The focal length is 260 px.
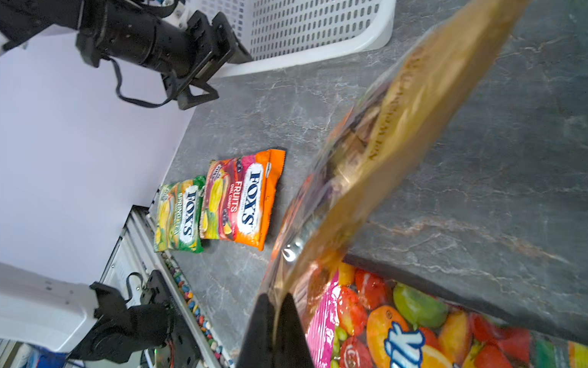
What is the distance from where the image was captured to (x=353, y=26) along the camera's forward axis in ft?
1.063

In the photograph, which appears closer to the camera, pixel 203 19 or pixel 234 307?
pixel 203 19

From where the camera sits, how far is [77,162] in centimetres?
51.0

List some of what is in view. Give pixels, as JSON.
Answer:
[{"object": "red-gold fruit candy bag", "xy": [398, 148]}]

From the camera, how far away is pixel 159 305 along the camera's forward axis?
43.5 centimetres

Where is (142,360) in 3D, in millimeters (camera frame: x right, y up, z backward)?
(-277, -299, -462)

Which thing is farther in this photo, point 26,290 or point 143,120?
point 143,120

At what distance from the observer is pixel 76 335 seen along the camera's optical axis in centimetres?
31.0

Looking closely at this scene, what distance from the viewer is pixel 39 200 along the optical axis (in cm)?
49.1

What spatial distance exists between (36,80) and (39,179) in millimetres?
186

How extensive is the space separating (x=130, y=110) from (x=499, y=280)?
2.165ft

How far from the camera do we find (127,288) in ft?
1.826

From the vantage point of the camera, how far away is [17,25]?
6.56 inches

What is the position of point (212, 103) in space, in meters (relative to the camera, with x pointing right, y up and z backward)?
(-0.170, 0.156, -0.509)

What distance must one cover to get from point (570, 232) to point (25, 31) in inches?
17.00

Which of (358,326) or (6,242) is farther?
(6,242)

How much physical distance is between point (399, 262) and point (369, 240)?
33mm

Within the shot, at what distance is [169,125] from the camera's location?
0.613 m
